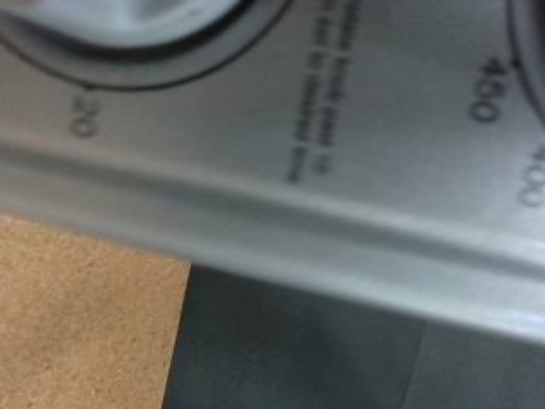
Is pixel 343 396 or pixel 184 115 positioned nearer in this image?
pixel 184 115

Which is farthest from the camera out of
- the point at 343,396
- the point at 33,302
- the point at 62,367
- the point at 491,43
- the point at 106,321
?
the point at 343,396

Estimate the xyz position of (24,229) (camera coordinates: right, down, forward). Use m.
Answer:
(-0.109, 0.011, 0.224)

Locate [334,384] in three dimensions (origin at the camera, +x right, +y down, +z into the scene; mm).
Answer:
(43, 146, 421)

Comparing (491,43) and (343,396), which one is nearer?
(491,43)

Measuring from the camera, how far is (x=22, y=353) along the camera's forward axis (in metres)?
0.24

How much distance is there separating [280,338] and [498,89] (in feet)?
1.30

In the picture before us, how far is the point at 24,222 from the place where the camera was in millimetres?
223

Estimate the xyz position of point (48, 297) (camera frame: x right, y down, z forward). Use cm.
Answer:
(-11.2, 4.6, 25.3)

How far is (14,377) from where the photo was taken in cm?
24.2

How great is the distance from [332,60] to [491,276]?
28 mm

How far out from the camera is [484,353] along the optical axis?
0.39m

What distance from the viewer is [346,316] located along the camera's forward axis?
41.0cm

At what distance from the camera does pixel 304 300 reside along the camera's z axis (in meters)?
0.42

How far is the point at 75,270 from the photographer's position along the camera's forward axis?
270 millimetres

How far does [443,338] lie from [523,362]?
0.186ft

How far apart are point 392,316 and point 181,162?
0.37 meters

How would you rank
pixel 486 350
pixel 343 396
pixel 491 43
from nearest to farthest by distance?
pixel 491 43, pixel 486 350, pixel 343 396

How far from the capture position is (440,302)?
0.06m

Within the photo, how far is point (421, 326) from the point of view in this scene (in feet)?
1.30

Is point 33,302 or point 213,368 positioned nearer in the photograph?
point 33,302

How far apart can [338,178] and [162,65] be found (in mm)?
22
